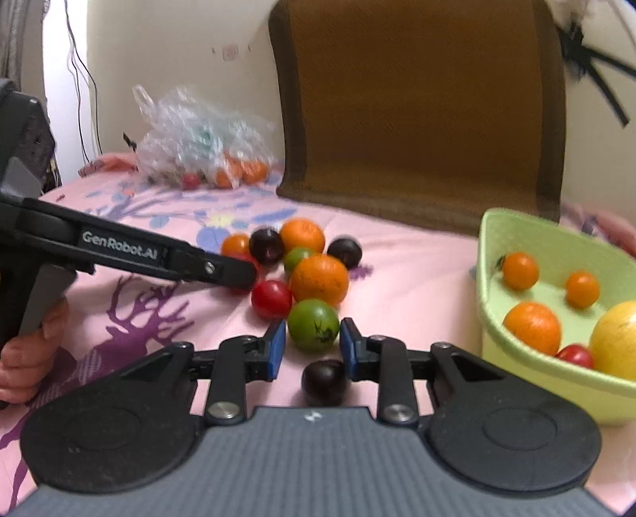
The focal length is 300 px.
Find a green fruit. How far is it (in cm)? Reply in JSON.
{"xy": [312, 320], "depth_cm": 15.0}
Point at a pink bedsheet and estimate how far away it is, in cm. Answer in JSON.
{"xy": [412, 291], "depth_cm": 20.6}
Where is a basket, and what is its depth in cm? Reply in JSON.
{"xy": [559, 250], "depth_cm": 18.9}
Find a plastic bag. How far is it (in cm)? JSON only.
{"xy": [195, 144], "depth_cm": 40.7}
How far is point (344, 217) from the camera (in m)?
0.314
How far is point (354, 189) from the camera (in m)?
0.374
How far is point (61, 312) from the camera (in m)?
0.120
